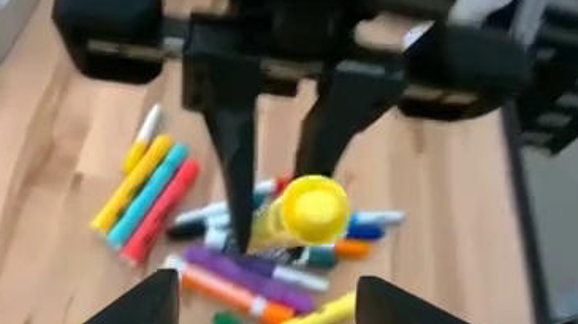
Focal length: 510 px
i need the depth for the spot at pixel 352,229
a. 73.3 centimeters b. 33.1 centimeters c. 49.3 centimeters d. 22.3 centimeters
c
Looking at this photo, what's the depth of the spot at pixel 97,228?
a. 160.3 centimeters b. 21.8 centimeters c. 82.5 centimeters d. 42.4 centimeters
d
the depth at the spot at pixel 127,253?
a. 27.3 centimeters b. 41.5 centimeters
b
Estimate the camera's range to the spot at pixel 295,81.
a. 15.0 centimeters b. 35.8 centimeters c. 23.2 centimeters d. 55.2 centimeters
c
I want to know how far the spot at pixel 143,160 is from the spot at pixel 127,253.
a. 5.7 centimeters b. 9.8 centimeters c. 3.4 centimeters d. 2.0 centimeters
b
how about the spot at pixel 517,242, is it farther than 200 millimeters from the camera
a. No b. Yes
b
